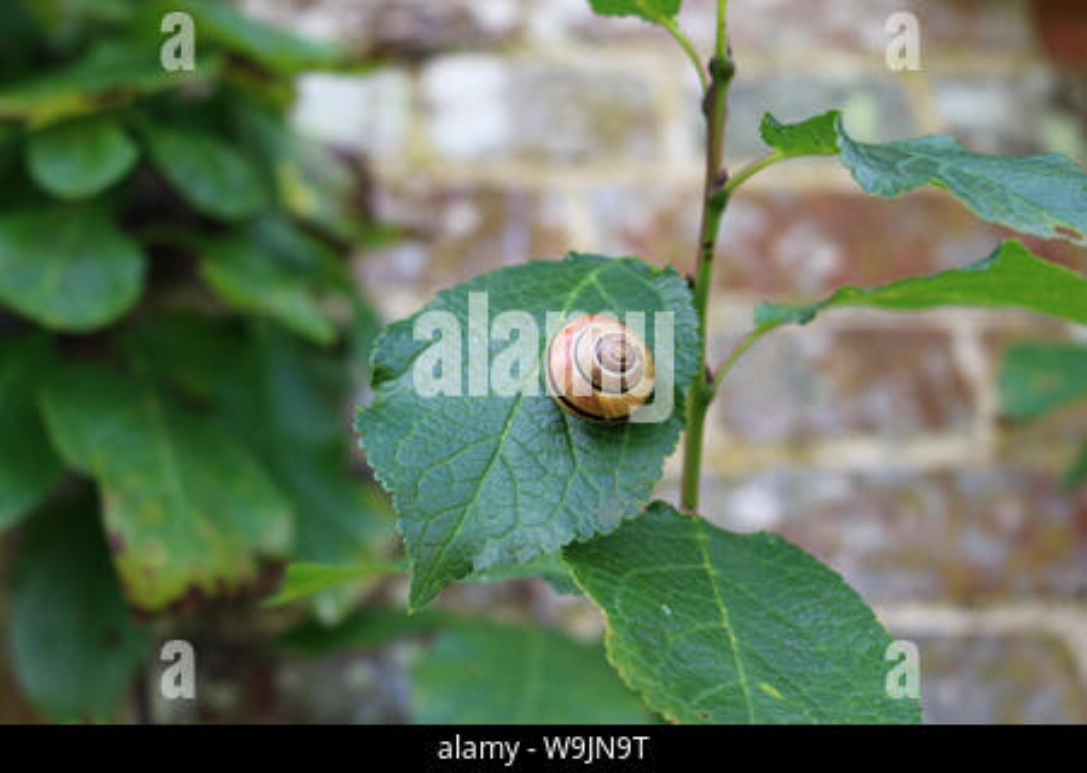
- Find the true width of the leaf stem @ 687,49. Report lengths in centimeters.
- 0.2 centimeters
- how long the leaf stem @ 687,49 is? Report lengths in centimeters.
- 1.8 centimeters
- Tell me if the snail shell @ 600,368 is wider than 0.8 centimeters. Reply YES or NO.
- YES
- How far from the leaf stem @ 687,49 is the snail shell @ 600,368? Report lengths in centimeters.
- 8.2 centimeters
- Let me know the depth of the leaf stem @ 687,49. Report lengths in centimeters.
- 32.4 centimeters
